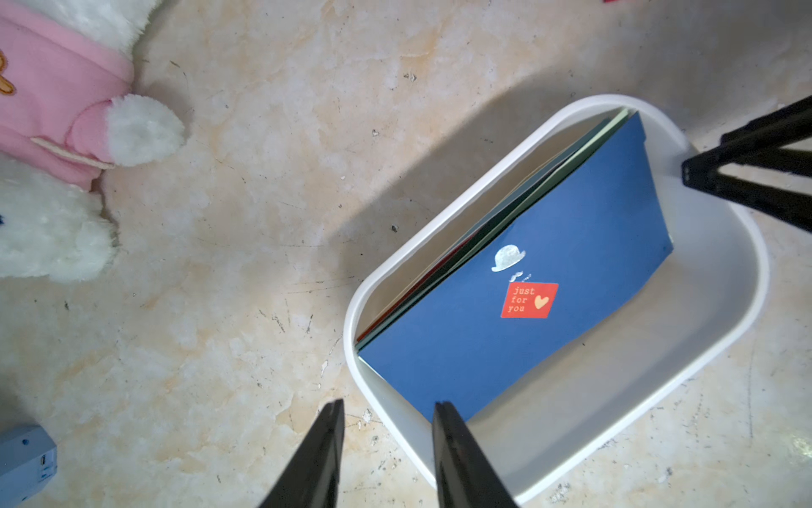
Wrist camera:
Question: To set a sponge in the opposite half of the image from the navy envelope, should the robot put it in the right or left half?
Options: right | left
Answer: left

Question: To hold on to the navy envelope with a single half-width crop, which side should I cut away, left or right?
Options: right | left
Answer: left

